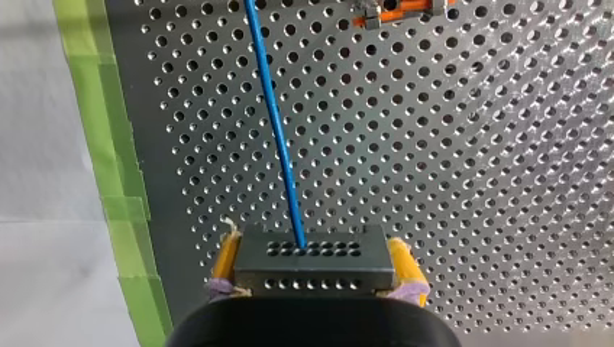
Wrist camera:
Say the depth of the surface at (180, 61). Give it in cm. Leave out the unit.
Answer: 34.4
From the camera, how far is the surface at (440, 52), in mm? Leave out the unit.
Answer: 333
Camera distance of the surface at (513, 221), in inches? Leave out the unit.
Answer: 15.6
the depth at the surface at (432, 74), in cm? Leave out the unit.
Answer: 34.0
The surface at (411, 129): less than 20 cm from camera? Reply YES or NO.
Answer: NO
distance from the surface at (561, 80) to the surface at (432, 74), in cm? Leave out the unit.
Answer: 9.9
